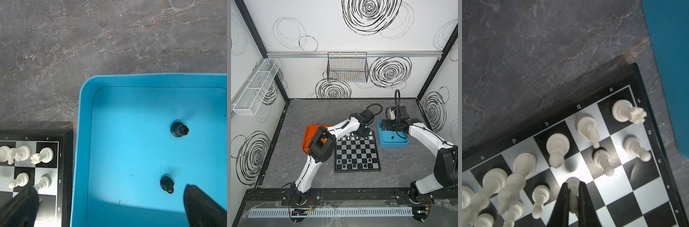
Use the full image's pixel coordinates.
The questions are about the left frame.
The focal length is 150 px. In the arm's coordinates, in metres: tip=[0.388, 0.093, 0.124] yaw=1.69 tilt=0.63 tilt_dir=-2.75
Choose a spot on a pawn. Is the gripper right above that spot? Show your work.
Pawn: at (167, 184)
Spot straight below the gripper: (124, 158)
Error right in the image ≈ 0.052 m
Error up in the image ≈ -0.023 m
Image right, in the arm's axes = (cos(yaw), sin(yaw)) = (cos(1.69), sin(1.69)) = (-0.119, 0.993)
Image up, in the arm's axes = (-sin(yaw), cos(yaw)) = (-0.993, -0.119)
Move = error right × image right + error up × image up = 0.052 × (-0.119, 0.993) + (-0.023) × (-0.993, -0.119) = (0.017, 0.054) m
Target = tip + move = (0.388, 0.093) + (0.017, 0.054) = (0.405, 0.147) m
Distance to move = √(0.017² + 0.054²) = 0.057 m
Lined up (within 0.02 m)? 0.057 ≥ 0.02, so no
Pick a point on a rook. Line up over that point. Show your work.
Rook: at (179, 129)
Spot straight below the gripper: (124, 158)
Error right in the image ≈ 0.065 m
Error up in the image ≈ 0.037 m
Image right, in the arm's axes = (cos(yaw), sin(yaw)) = (cos(1.69), sin(1.69)) = (-0.119, 0.993)
Image up, in the arm's axes = (-sin(yaw), cos(yaw)) = (-0.993, -0.119)
Move = error right × image right + error up × image up = 0.065 × (-0.119, 0.993) + 0.037 × (-0.993, -0.119) = (-0.044, 0.060) m
Target = tip + move = (0.388, 0.093) + (-0.044, 0.060) = (0.344, 0.153) m
Distance to move = √((-0.044)² + 0.060²) = 0.074 m
Lined up to begin with (within 0.02 m)? 0.074 ≥ 0.02, so no
